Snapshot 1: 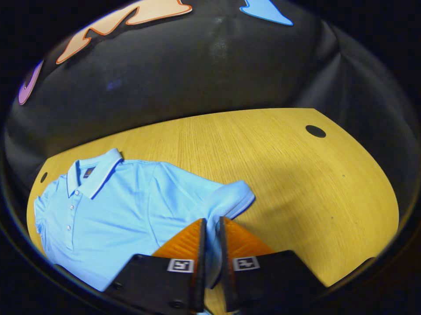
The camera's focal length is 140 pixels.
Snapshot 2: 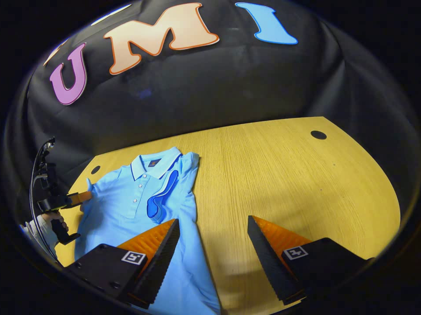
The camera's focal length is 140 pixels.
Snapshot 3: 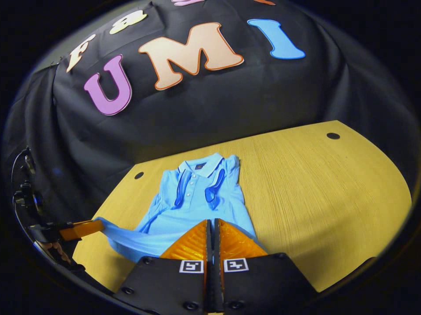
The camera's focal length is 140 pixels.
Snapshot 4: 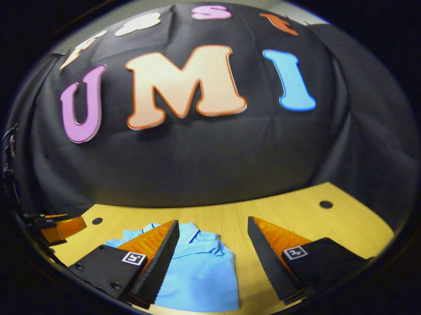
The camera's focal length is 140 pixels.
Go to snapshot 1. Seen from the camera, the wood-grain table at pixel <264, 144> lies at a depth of 23.2 centimeters.
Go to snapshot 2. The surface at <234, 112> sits 45.0 centimeters from the camera.
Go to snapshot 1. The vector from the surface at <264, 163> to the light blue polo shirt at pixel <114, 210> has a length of 23.9 centimeters.
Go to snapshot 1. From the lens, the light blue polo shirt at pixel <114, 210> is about 15.7 centimeters away.
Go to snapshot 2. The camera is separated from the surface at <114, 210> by 25.1 centimeters.
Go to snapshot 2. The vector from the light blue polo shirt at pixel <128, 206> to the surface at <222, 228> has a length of 22.0 centimeters.
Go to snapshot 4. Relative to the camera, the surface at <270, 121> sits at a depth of 39.0 centimeters.
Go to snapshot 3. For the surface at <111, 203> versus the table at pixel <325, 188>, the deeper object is the surface at <111, 203>.
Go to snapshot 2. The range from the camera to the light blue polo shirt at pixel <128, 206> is 26.6 centimeters.
